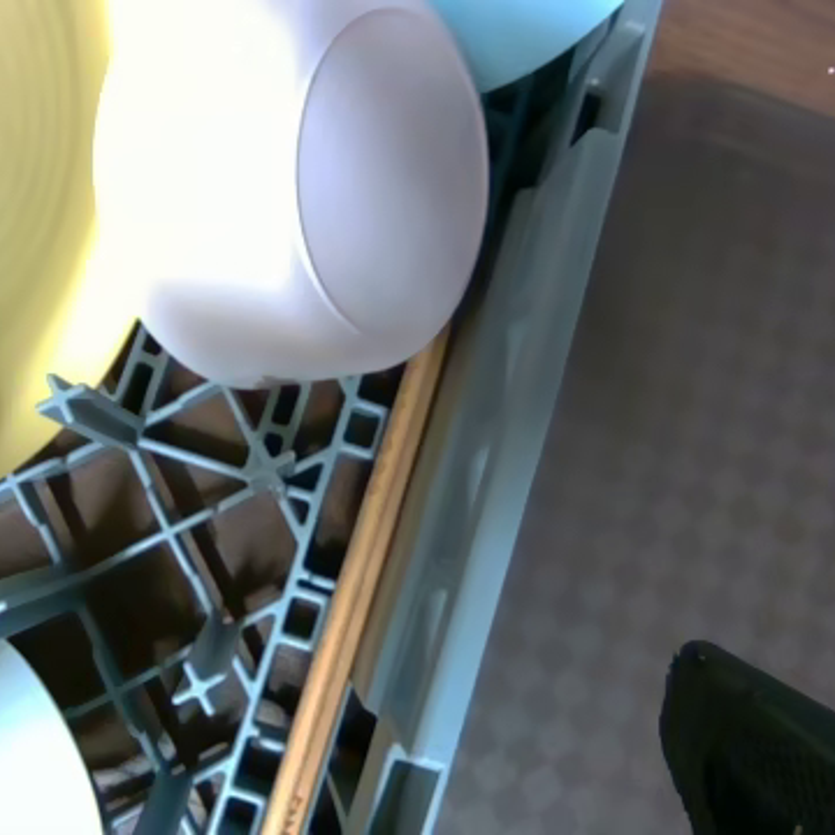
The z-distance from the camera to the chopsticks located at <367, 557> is 24.6cm.
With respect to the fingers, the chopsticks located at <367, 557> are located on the right.
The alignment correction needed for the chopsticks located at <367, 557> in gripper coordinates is 1.8cm to the right and 7.7cm down.
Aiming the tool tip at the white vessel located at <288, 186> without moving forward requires 0.5cm to the left and 4.6cm up.
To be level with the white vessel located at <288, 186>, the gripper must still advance 9.7cm.
